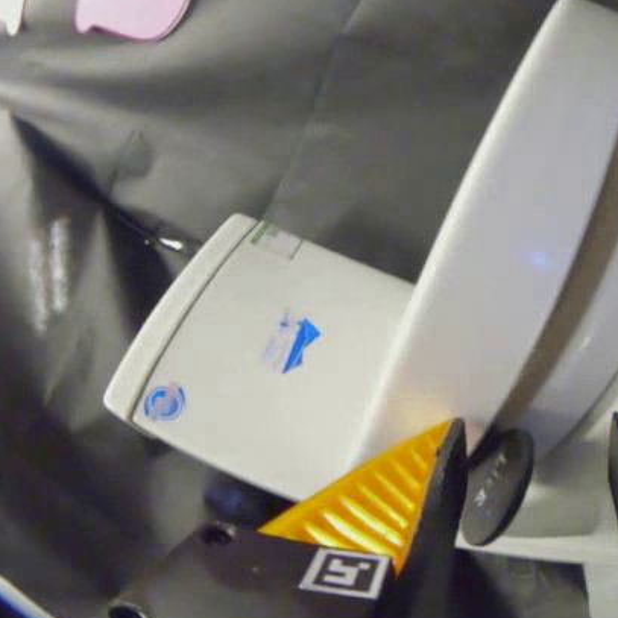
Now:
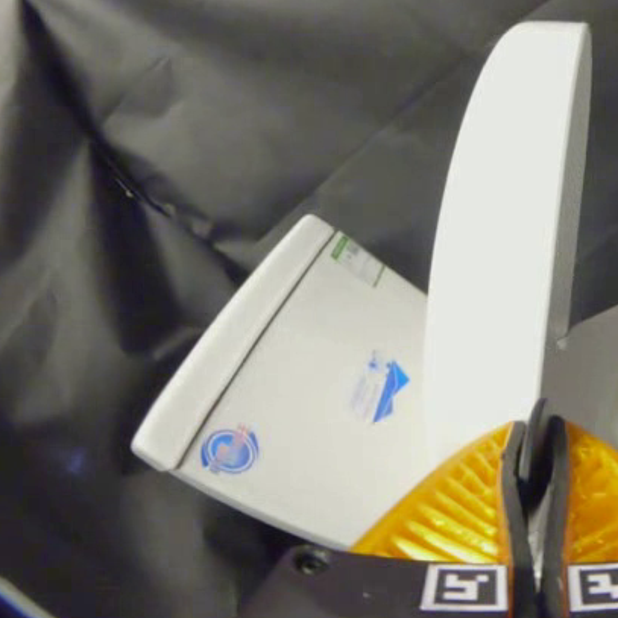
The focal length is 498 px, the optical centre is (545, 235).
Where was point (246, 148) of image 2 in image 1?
[216, 177]
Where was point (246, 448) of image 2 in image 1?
[176, 400]
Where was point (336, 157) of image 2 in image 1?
[281, 163]
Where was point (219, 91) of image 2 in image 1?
[181, 140]
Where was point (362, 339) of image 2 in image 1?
[276, 304]
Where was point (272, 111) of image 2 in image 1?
[222, 141]
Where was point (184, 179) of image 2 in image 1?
[180, 218]
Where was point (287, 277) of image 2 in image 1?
[209, 265]
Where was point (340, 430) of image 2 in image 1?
[254, 380]
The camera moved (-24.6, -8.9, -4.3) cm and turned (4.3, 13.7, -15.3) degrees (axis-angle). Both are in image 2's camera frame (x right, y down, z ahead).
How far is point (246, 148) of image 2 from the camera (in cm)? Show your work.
Match in image 1: (216, 177)
Lens distortion: too large to triangulate
Estimated depth: about 64.1 cm
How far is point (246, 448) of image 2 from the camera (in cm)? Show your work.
Match in image 1: (176, 400)
Lens distortion: too large to triangulate
Estimated depth: about 29.2 cm
